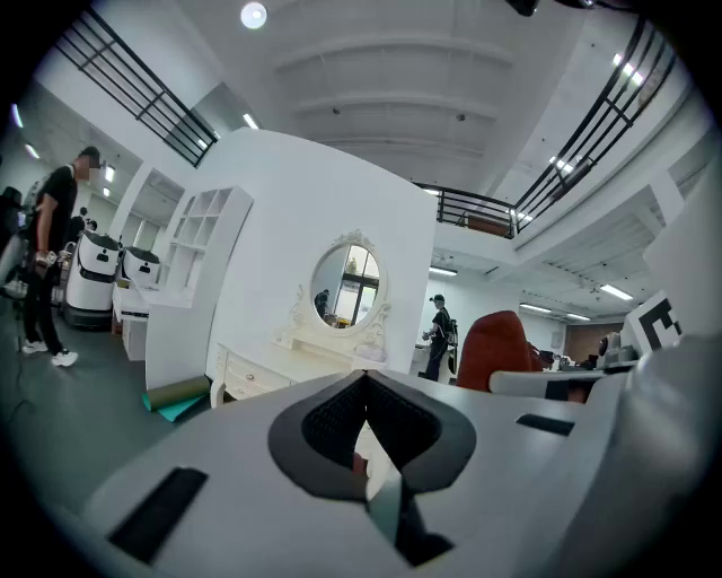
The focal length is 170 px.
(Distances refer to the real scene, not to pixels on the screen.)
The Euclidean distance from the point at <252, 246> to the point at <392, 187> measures 48.3 inches.
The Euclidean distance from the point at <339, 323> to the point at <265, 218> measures 43.3 inches.
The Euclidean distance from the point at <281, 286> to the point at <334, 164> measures 44.9 inches.
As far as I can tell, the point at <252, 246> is 49.8 inches from the camera.
